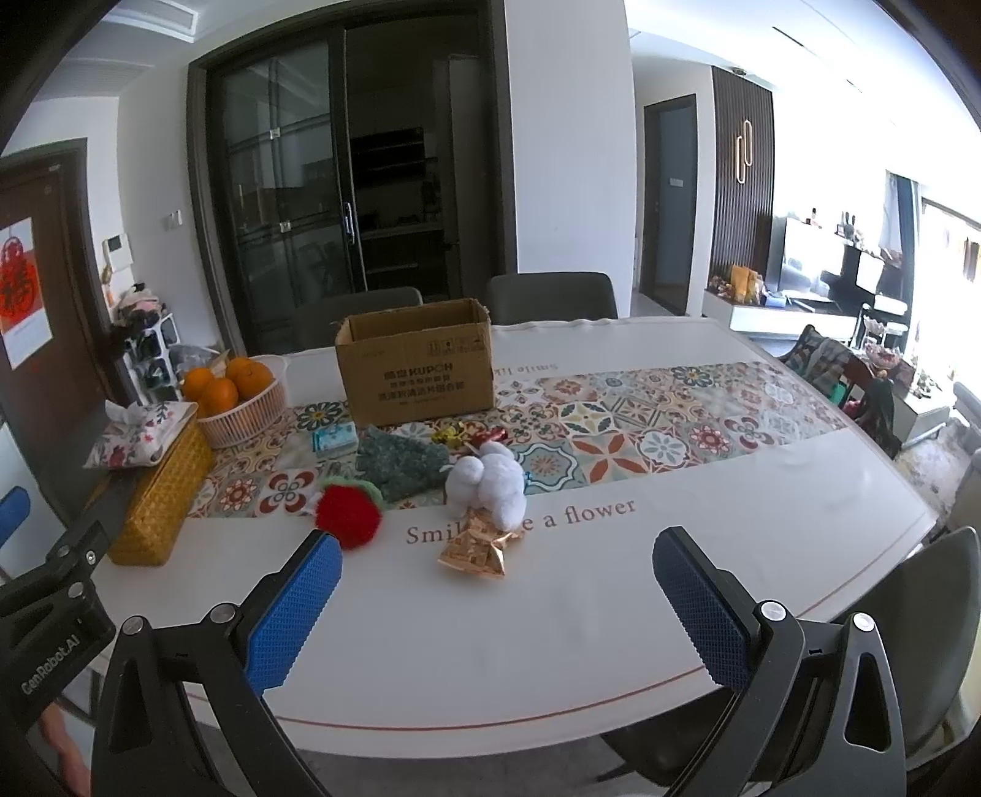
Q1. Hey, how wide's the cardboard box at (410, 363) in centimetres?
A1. 22.4 centimeters

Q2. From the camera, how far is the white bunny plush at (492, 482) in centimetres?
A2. 40.7 centimeters

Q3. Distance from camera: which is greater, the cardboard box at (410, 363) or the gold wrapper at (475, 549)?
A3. The cardboard box

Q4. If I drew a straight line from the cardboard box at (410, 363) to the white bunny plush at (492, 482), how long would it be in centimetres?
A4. 23.3 centimeters

